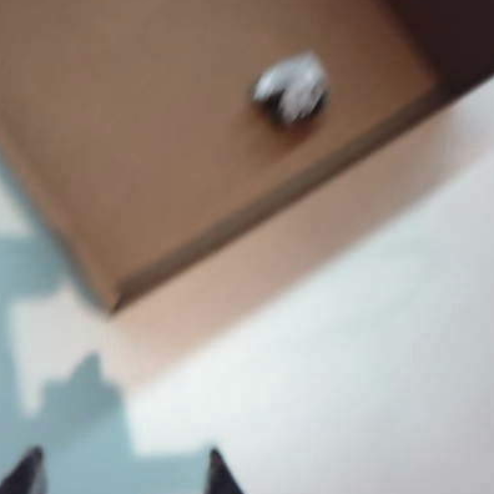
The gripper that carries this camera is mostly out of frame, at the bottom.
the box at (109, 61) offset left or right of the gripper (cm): 2.6 left
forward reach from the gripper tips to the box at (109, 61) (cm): 20.3
